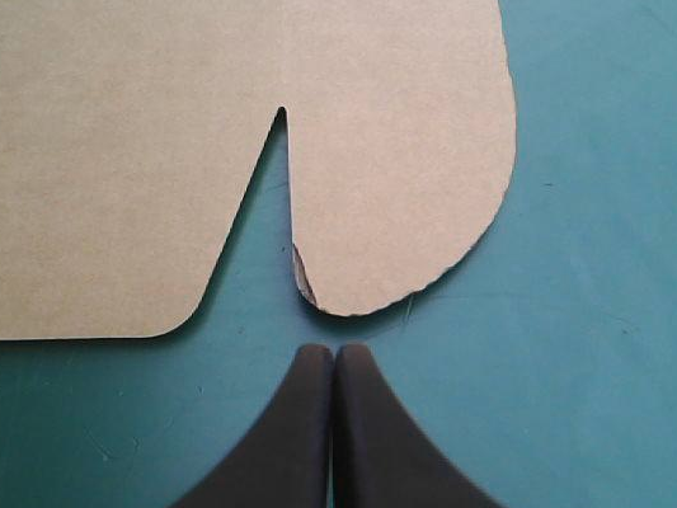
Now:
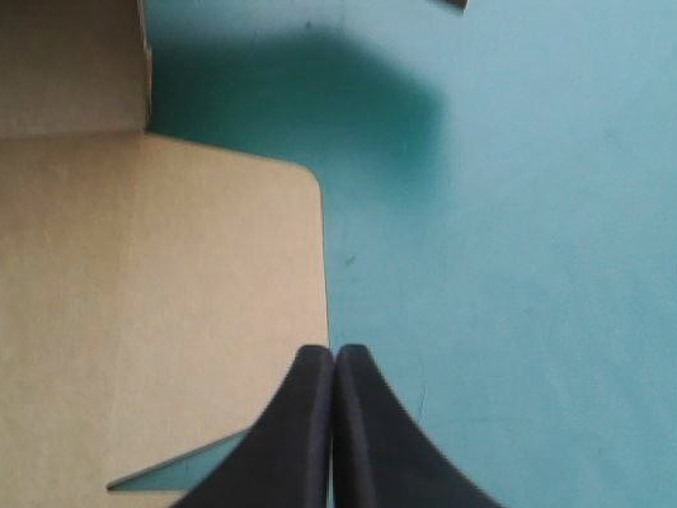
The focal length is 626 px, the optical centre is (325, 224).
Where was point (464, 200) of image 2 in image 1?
hidden
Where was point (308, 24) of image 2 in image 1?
out of view
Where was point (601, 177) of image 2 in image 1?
[634, 45]
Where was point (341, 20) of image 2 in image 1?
out of view
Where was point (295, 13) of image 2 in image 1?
out of view
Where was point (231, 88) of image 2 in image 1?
out of view
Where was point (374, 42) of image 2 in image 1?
out of view
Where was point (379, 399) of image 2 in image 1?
on the gripper
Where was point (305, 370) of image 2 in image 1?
on the gripper
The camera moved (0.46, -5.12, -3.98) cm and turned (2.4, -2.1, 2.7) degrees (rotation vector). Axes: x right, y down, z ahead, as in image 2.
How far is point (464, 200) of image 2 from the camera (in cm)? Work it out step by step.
In image 1: hidden, so can't triangulate
Depth ≈ 31.9 cm
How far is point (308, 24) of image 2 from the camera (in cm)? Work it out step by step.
In image 1: out of view, so can't triangulate
Depth ≈ 37.4 cm
